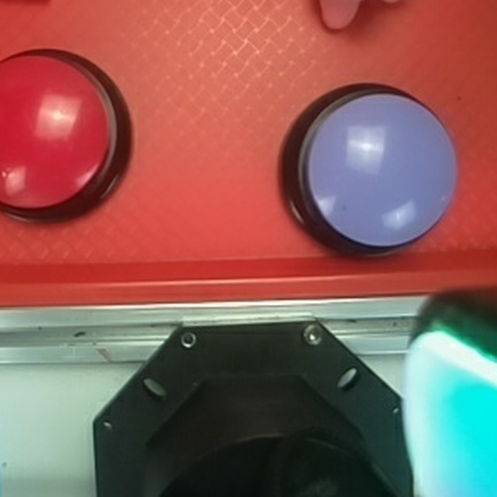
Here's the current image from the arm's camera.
pixel of the red tray: (x=182, y=256)
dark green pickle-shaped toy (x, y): not found
red button position in the image: (x=38, y=129)
the purple button @ (x=375, y=167) aperture needed: 2.9in
